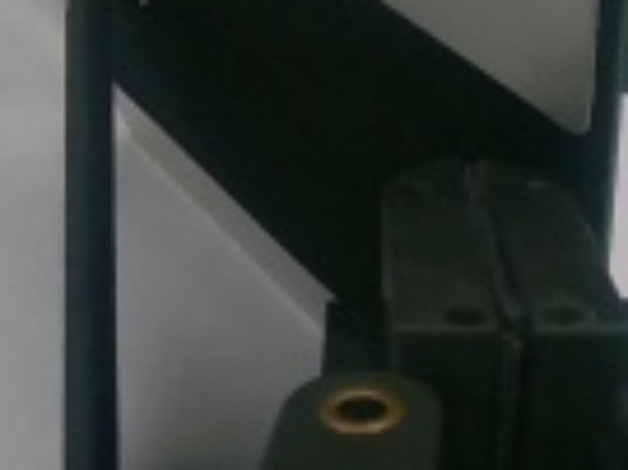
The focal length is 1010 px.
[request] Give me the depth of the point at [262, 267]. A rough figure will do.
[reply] 241 millimeters
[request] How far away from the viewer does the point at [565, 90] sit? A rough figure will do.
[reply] 86 millimeters
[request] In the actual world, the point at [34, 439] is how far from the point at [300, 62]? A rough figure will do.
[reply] 108 millimeters
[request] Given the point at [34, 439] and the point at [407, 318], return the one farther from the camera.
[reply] the point at [34, 439]
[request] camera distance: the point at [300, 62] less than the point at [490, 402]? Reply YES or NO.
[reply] NO
